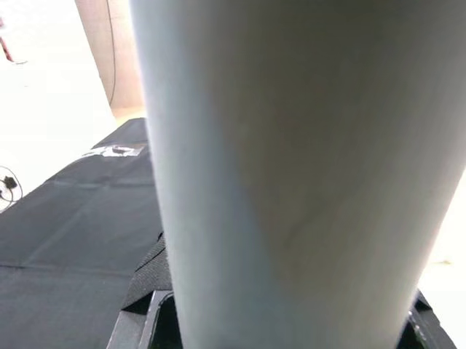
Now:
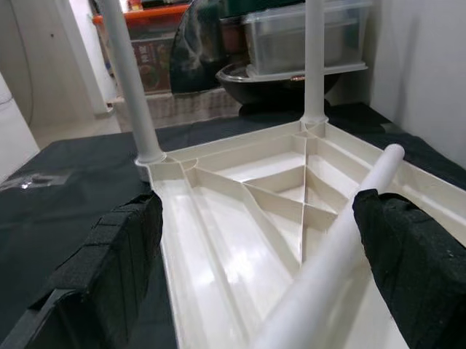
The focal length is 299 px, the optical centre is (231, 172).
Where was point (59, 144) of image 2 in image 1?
[134, 120]
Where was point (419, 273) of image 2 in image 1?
on the gripper
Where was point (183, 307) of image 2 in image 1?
hidden
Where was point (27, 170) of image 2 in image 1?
[108, 141]
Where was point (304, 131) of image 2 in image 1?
hidden
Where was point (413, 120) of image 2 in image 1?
out of view
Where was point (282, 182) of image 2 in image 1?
hidden
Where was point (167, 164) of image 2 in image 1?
hidden
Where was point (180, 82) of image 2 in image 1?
hidden
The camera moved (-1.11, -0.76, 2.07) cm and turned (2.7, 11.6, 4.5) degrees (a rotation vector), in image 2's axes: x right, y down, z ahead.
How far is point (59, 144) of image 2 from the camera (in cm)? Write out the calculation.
In image 1: (134, 120)
Lens distortion: small
Without the rotation = (134, 120) rotated by (-2.7, -11.6, -4.5) degrees = (59, 141)
Parallax in y = 141 - 144 = -3 px, too small to triangulate
Depth ≈ 73.1 cm
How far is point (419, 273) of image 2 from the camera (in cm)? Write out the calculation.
In image 1: it moves with the camera, so can't triangulate
Depth ≈ 6.9 cm
